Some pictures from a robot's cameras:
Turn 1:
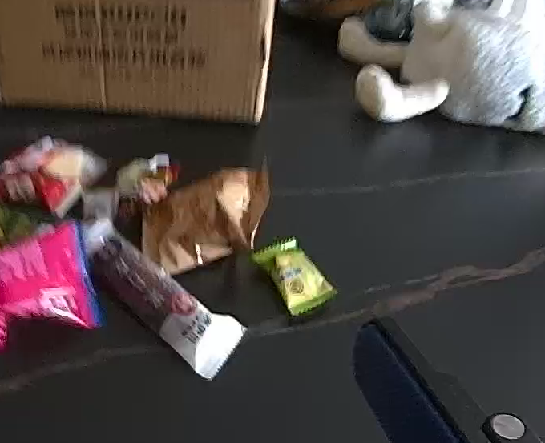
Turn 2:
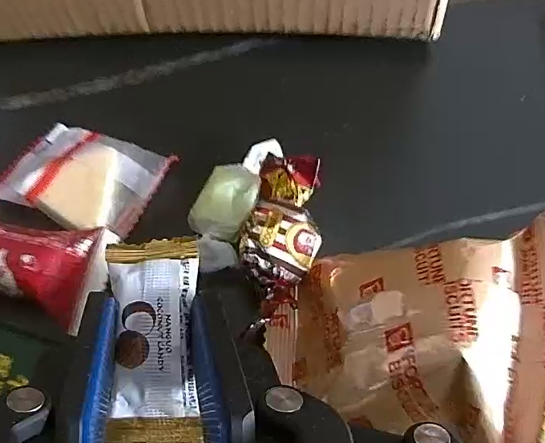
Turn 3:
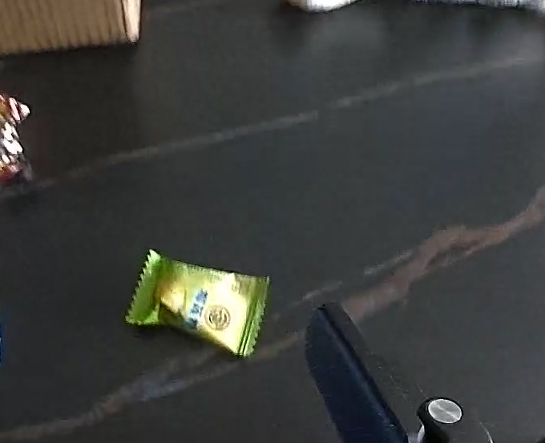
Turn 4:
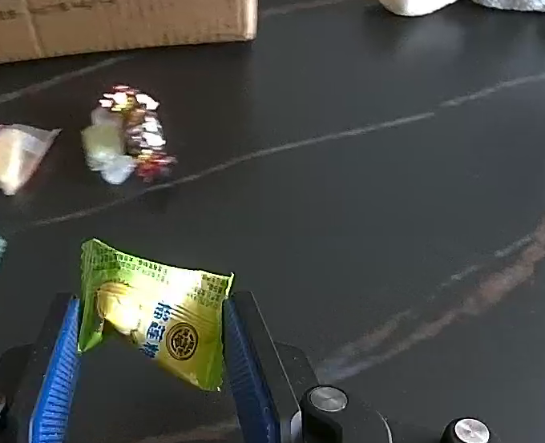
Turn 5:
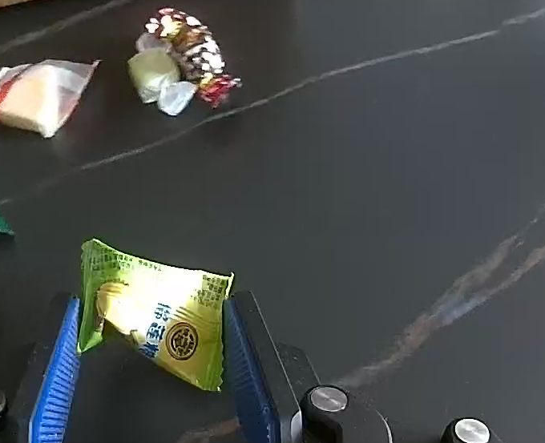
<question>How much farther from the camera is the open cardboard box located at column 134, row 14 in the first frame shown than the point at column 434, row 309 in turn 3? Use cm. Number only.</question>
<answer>13.7</answer>
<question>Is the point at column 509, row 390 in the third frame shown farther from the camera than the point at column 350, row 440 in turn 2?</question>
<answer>Yes.</answer>
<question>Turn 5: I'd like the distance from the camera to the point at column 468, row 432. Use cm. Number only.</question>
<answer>7.5</answer>
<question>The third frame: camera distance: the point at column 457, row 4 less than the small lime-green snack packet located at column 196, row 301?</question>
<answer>No.</answer>
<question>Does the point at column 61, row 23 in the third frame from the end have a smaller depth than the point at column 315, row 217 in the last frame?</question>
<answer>No.</answer>
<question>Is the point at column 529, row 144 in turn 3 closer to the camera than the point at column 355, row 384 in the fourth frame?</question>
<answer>No.</answer>
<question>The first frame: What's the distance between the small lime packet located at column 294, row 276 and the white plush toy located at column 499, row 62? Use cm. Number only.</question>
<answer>29.9</answer>
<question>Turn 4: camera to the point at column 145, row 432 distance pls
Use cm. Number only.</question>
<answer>15.7</answer>
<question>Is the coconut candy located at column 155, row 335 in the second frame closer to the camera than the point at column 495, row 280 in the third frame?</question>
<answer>Yes.</answer>
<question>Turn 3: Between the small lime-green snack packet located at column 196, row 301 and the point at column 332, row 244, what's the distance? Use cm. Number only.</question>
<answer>6.4</answer>
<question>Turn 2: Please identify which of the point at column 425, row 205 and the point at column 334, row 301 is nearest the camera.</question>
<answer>point at column 334, row 301</answer>
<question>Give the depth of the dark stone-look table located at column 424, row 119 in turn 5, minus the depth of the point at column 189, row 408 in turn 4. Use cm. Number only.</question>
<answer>2.8</answer>
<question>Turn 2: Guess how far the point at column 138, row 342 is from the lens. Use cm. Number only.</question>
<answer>11.1</answer>
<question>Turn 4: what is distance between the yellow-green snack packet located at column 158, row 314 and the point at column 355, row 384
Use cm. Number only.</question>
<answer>9.1</answer>
